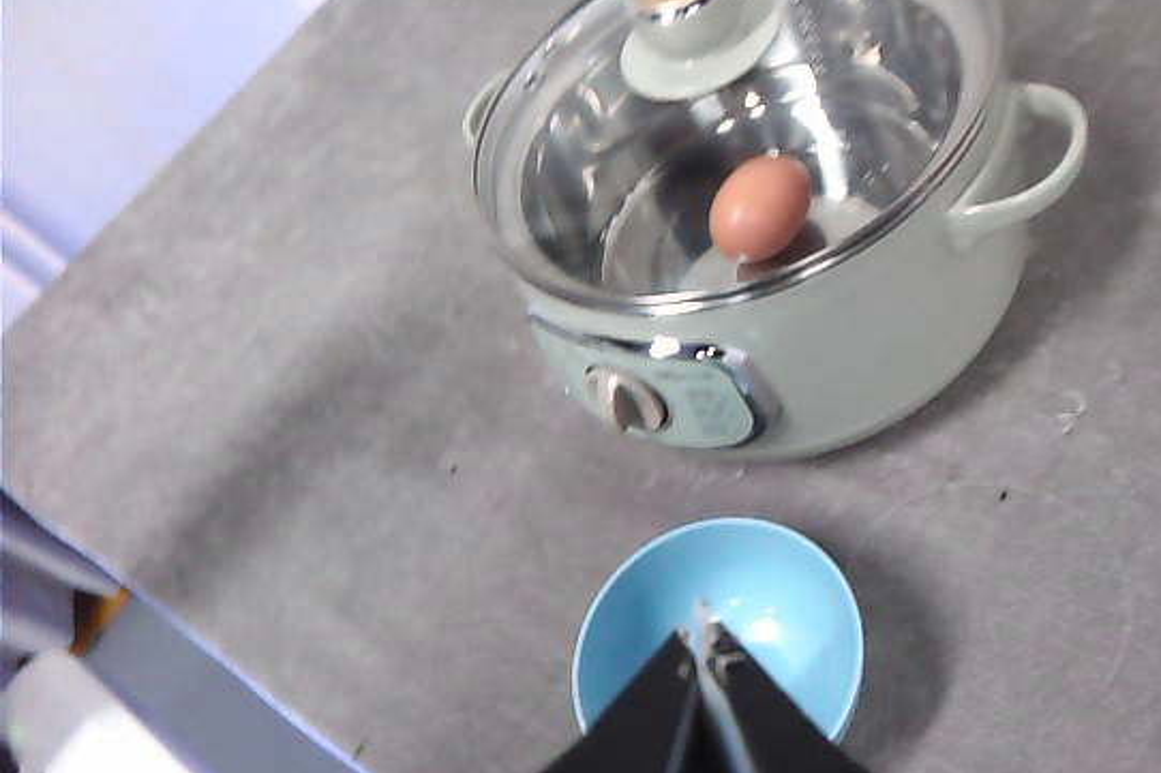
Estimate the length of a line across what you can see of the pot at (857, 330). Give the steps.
Actual size ~ 23.4 cm
Edges: (547, 352), (1000, 18)
Size in the image = sqrt((1000 - 547)**2 + (352 - 18)**2) = 563 px
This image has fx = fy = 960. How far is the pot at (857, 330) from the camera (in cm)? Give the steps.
Depth = focal length * actual size / size in the image = 960 * 23.4 / 563 = 39.9 cm
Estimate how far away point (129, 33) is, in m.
1.356
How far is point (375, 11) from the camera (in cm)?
85.7
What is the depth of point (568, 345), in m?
0.417
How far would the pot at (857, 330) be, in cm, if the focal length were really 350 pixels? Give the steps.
Depth = focal length * actual size / size in the image = 350 * 23.4 / 563 = 14.5 cm
